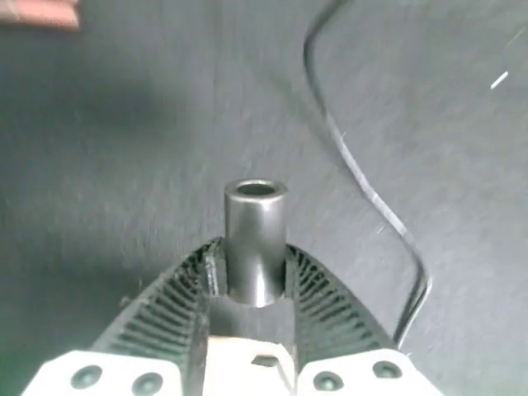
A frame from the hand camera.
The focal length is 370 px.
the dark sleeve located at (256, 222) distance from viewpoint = 11 cm
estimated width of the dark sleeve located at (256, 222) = 2 cm
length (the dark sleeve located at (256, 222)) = 4 cm
